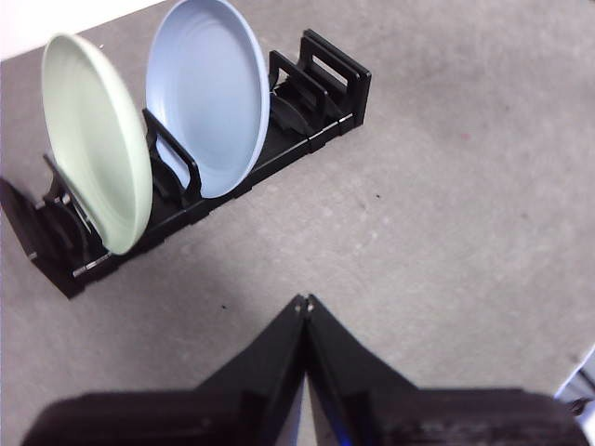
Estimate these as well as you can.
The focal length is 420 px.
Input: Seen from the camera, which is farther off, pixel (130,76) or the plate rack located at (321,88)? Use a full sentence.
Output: Checking pixel (130,76) against the plate rack located at (321,88), the farther from the camera turns out to be pixel (130,76).
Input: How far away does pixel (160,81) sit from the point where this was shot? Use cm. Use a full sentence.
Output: From the viewpoint of this photo, pixel (160,81) is 47.4 cm away.
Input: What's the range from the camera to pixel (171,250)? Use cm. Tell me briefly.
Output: Looking through the camera, pixel (171,250) is about 44.8 cm away.
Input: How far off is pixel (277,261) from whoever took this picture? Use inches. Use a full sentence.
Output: The estimated depth of pixel (277,261) from the camera is 17.3 in.
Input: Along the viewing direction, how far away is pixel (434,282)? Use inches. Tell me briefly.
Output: Pixel (434,282) sits 16.8 in from the camera.
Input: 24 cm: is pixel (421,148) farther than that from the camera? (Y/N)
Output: Y
